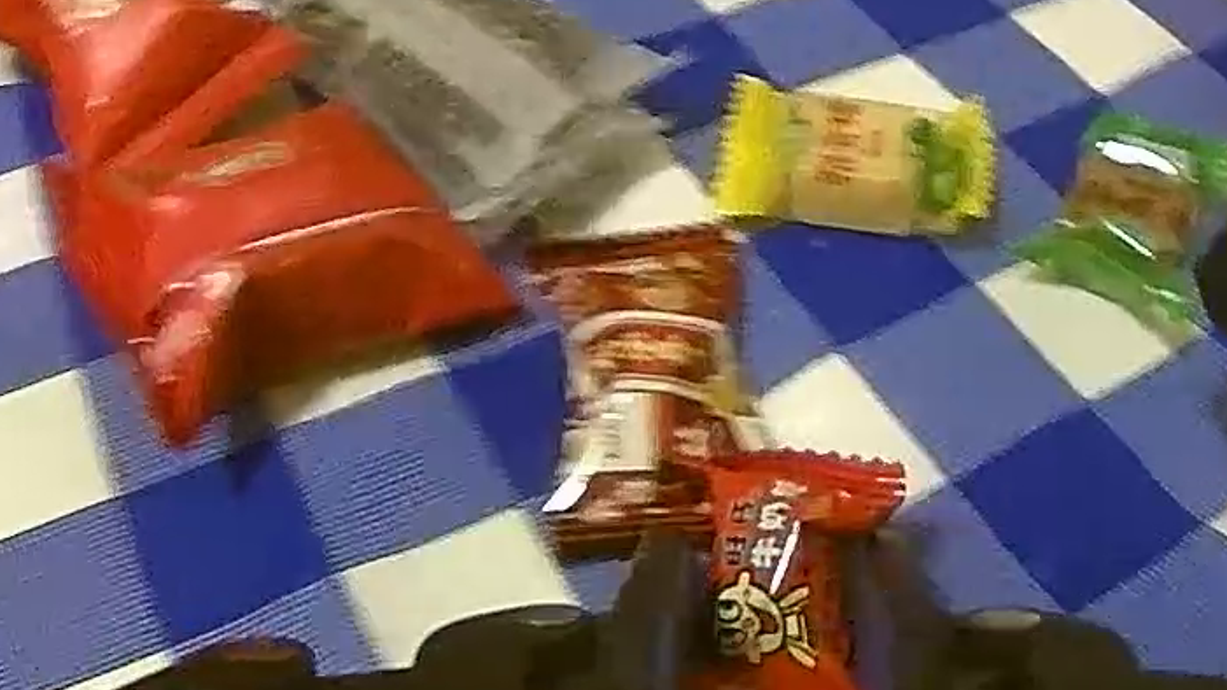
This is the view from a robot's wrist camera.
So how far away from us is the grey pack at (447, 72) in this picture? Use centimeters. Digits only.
22

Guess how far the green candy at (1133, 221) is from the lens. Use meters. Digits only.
0.21

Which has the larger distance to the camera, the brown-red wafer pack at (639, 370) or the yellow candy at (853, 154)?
yellow candy

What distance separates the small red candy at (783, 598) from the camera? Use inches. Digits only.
6

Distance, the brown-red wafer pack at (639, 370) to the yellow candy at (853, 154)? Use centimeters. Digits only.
6

